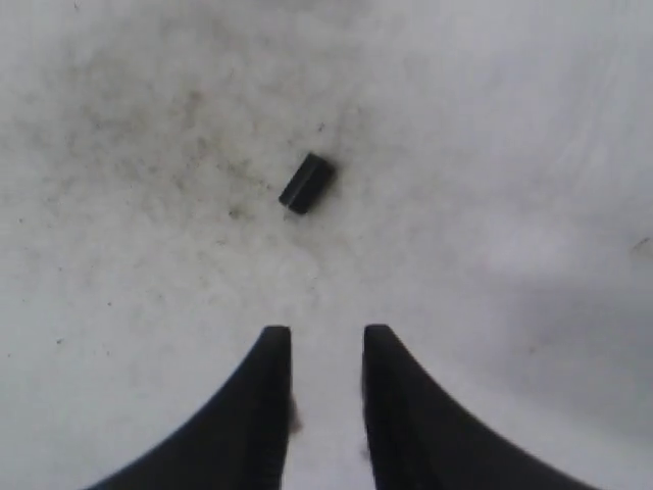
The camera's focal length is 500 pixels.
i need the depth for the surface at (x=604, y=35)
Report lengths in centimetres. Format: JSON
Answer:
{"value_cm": 25.1}
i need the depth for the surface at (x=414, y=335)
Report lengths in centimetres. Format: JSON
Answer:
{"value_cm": 26.5}
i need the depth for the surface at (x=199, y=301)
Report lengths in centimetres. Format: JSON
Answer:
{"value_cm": 30.3}
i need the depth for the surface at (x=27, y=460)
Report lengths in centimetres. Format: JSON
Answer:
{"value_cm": 33.5}
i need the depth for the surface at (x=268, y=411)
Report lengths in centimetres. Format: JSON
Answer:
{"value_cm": 8.0}
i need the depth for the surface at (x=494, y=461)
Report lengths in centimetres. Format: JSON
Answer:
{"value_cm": 6.5}
